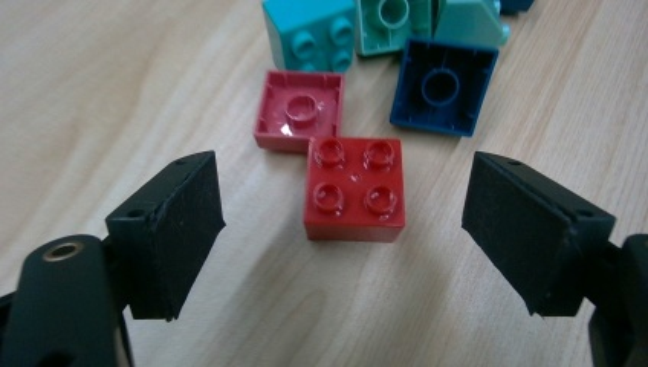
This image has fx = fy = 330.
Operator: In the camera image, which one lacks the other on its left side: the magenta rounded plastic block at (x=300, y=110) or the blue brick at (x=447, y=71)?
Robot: the magenta rounded plastic block
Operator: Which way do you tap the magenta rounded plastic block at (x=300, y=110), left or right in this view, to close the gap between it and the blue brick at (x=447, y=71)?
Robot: right
